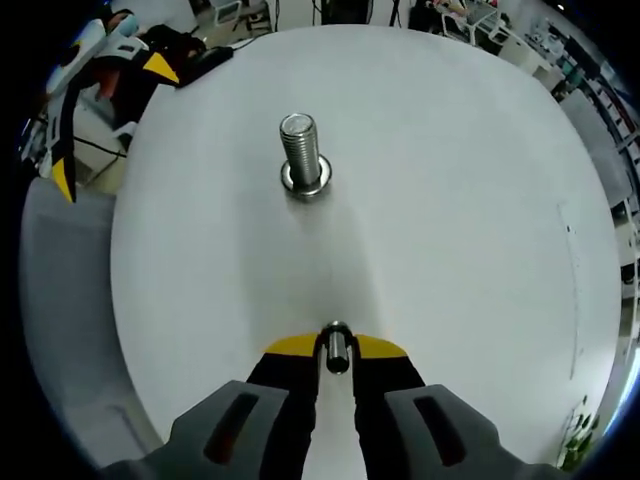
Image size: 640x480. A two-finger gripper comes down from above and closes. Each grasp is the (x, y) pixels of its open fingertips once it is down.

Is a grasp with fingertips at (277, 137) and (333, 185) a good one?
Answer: Yes

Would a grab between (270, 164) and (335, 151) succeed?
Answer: Yes

